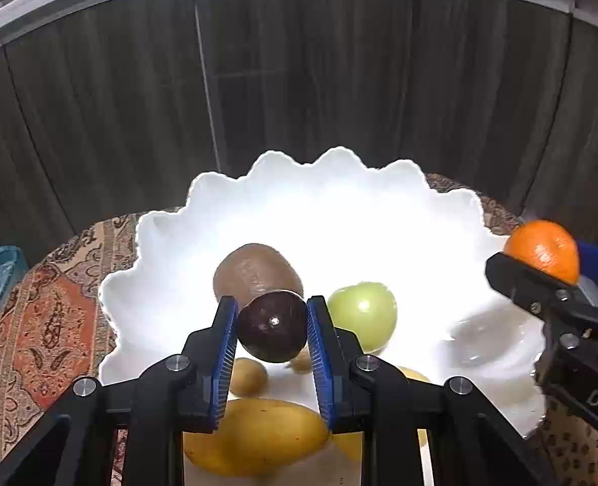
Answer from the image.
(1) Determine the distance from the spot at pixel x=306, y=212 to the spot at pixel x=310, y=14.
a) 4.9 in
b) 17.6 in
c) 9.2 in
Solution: b)
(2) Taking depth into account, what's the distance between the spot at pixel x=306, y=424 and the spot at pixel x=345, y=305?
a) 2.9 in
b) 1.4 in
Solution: a)
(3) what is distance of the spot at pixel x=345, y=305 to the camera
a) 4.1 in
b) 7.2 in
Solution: b)
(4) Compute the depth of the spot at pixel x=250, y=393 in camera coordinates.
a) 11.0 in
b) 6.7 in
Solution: b)
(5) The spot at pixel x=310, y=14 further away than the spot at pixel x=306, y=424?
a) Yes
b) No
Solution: a)
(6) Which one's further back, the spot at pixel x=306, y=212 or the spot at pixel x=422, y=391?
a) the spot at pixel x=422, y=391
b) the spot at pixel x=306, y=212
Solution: b)
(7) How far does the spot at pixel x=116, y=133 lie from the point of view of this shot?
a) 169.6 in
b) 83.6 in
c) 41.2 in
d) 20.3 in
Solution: d)
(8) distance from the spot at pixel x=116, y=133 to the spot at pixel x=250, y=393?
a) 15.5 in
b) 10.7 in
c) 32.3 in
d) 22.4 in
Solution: d)
